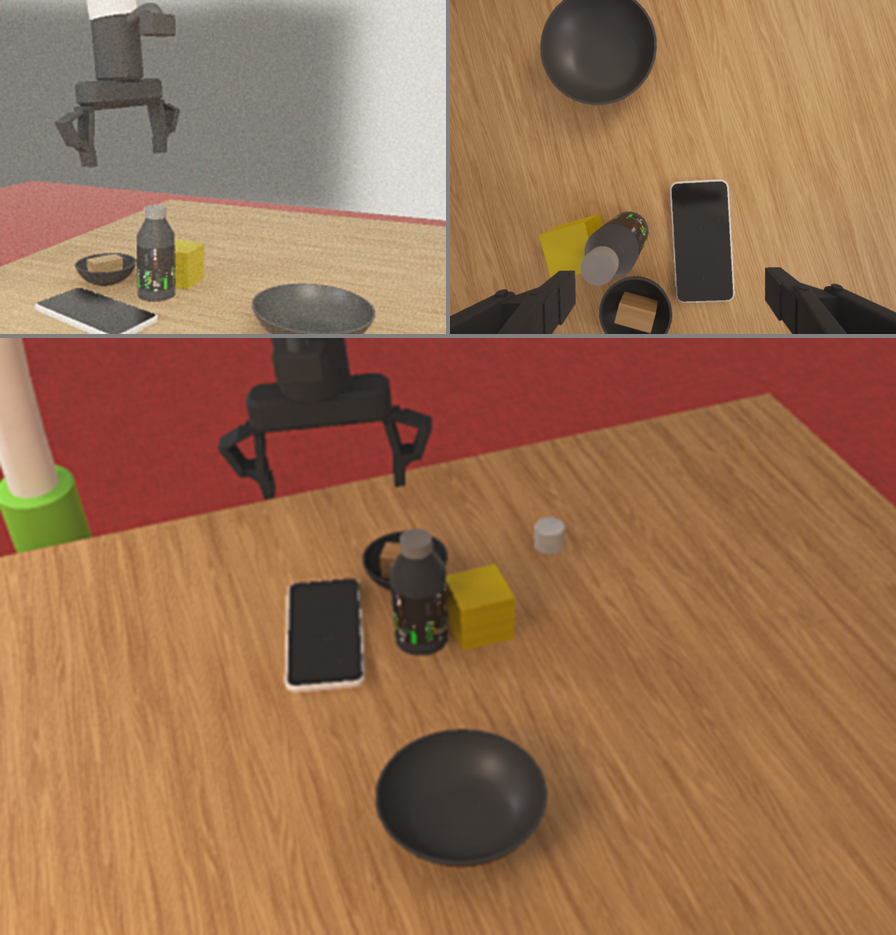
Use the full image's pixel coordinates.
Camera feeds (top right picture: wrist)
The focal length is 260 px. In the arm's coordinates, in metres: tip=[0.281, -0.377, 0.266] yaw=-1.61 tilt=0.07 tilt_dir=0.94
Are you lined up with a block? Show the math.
Block: pixel (636, 312)
Going straight down, the gripper lands at: (678, 216)
Offset right in the picture ≈ -0.051 m
Offset up in the picture ≈ -0.110 m
Picture right, in the arm's axes = (cos(yaw), sin(yaw)) = (cos(-1.61), sin(-1.61)) = (-0.039, -0.999)
Picture up, in the arm's axes = (-sin(yaw), cos(yaw)) = (0.999, -0.039)
Move = offset right · picture right + offset up · picture up = -0.051 · (-0.039, -0.999) + (-0.110) · (0.999, -0.039) = (-0.108, 0.055) m
Goal = tip + move = (0.281, -0.377) + (-0.108, 0.055) = (0.173, -0.322) m
Distance to move = √((-0.108)² + 0.055²) = 0.121 m
Lined up (within 0.02 m)? 0.121 ≥ 0.02, so no
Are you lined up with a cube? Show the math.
Cube: pixel (568, 244)
Going straight down, the gripper lands at: (678, 216)
Offset right in the picture ≈ -0.125 m
Offset up in the picture ≈ -0.022 m
Picture right, in the arm's axes = (cos(yaw), sin(yaw)) = (cos(-1.61), sin(-1.61)) = (-0.039, -0.999)
Picture up, in the arm's axes = (-sin(yaw), cos(yaw)) = (0.999, -0.039)
Move = offset right · picture right + offset up · picture up = -0.125 · (-0.039, -0.999) + (-0.022) · (0.999, -0.039) = (-0.017, 0.126) m
Goal = tip + move = (0.281, -0.377) + (-0.017, 0.126) = (0.264, -0.251) m
Distance to move = √((-0.017)² + 0.126²) = 0.127 m
Lined up (within 0.02 m)? 0.127 ≥ 0.02, so no
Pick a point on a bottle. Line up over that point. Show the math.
Bottle: pixel (614, 248)
Going straight down, the gripper lands at: (678, 216)
Offset right in the picture ≈ -0.057 m
Offset up in the picture ≈ -0.010 m
Picture right, in the arm's axes = (cos(yaw), sin(yaw)) = (cos(-1.61), sin(-1.61)) = (-0.039, -0.999)
Picture up, in the arm's axes = (-sin(yaw), cos(yaw)) = (0.999, -0.039)
Move = offset right · picture right + offset up · picture up = -0.057 · (-0.039, -0.999) + (-0.010) · (0.999, -0.039) = (-0.008, 0.057) m
Goal = tip + move = (0.281, -0.377) + (-0.008, 0.057) = (0.273, -0.320) m
Distance to move = √((-0.008)² + 0.057²) = 0.058 m
Lined up to begin with (within 0.02 m)? 0.058 ≥ 0.02, so no
